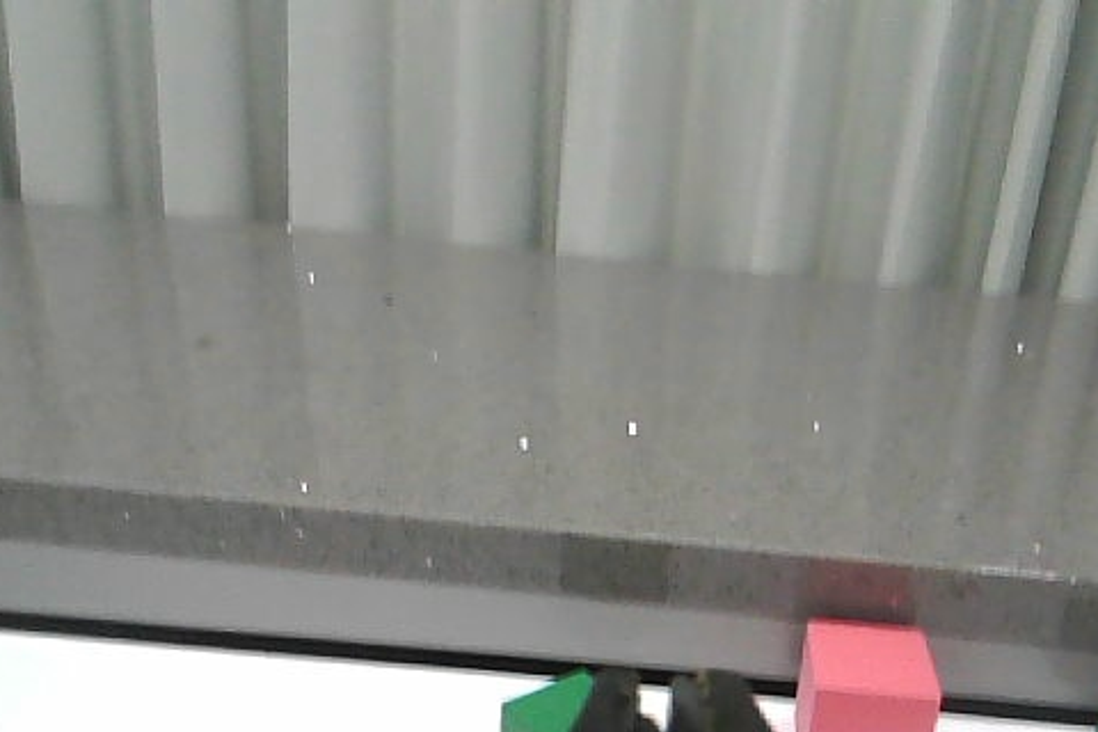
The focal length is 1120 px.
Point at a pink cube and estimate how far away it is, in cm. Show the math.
Position in the image: (870, 696)
Opposite edges: (799, 700), (938, 713)
Apparent span = sqrt((938 - 799)**2 + (713 - 700)**2) = 140 px
Actual span ~ 6.5 cm
Depth = focal length * actual span / apparent span = 1120 * 6.5 / 140 = 52.0 cm
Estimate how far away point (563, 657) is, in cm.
61.5
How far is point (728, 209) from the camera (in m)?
1.140
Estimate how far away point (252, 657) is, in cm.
60.9
